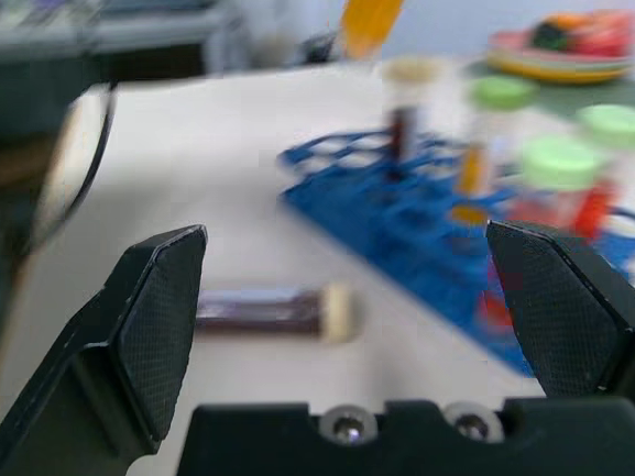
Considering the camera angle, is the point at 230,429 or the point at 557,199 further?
the point at 557,199

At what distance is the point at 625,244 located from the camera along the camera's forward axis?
250 mm

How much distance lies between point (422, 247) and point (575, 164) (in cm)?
8.8

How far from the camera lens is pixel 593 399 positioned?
0.166 ft

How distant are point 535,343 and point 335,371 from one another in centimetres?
14.3

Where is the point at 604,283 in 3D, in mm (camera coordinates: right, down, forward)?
(45, 7, 70)

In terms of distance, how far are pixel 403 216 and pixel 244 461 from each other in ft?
0.792

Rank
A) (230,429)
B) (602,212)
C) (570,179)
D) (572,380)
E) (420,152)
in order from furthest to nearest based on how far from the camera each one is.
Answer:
(420,152) > (602,212) > (570,179) > (572,380) > (230,429)

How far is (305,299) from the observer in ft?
0.803

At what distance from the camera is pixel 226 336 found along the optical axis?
23.2cm

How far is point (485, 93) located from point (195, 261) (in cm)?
21.5

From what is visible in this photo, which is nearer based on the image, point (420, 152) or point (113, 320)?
point (113, 320)

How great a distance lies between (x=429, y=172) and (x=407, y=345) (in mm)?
148

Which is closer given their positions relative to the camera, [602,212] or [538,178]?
[538,178]

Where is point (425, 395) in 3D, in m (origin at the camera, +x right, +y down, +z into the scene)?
(0.050, 0.074, 0.205)

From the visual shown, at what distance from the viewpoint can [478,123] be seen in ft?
0.853

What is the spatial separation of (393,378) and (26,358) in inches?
7.44

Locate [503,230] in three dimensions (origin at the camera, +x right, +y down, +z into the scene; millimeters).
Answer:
(42, -2, 100)

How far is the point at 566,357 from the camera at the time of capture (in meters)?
0.075

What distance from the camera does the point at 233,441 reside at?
0.155 ft

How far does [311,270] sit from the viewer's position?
28.0 centimetres

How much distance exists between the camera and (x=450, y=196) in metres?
0.290

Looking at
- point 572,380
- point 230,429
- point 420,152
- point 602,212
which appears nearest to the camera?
point 230,429
